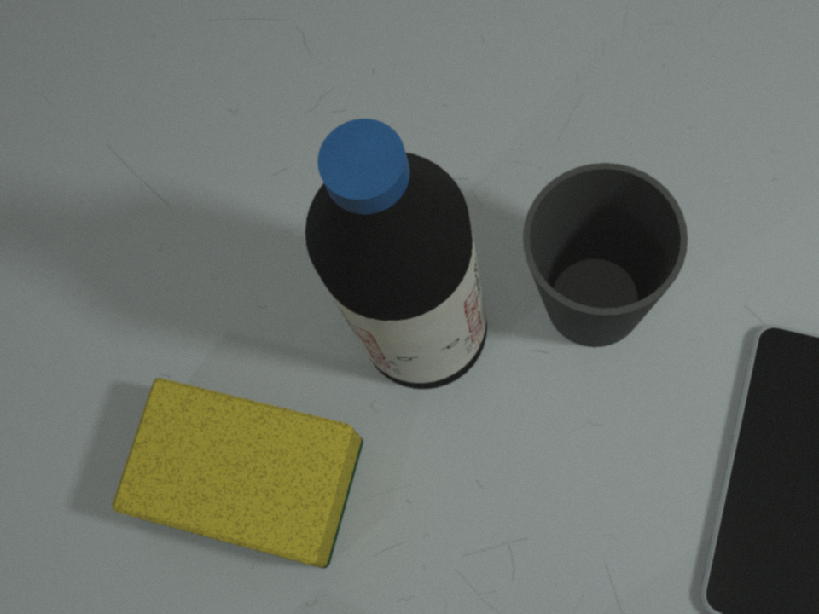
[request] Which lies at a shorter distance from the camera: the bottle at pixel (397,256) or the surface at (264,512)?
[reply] bottle at pixel (397,256)
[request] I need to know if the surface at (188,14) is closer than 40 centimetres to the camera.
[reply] no
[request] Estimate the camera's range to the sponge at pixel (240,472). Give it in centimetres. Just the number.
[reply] 51.1
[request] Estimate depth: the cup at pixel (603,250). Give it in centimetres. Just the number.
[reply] 54.5
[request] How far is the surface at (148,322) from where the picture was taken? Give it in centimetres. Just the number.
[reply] 57.8
